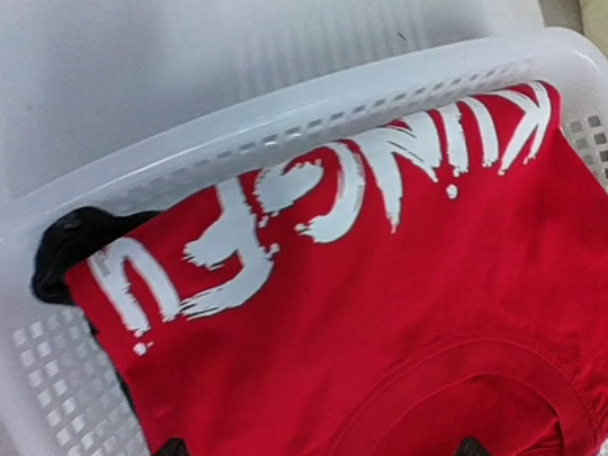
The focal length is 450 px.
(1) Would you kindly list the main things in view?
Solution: Red garment, black item, white plastic basket
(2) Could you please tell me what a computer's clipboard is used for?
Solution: It temporarily holds copied or cut content so that it can be pasted elsewhere.
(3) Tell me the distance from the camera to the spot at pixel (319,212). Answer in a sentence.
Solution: From the viewpoint of this photo, the spot at pixel (319,212) is 18.0cm away.
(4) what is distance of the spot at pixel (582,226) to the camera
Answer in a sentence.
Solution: Looking through the camera, the spot at pixel (582,226) is about 20.9cm away.
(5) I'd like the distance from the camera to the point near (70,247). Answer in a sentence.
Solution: The picture puts the point near (70,247) at a depth of 17.5cm.
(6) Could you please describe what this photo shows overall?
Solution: A red garment with large white brush-style lettering lies in a white plastic basket with small square holes. The lettering appears upside down, and something black peeks out from beside the garment. A smooth, pale surface is visible beyond the basket's rim.
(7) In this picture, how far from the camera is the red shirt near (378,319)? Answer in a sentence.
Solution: In camera coordinates, the red shirt near (378,319) has a depth of 19.8cm.
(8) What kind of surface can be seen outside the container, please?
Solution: A smooth, pale, whitish surface can be seen.
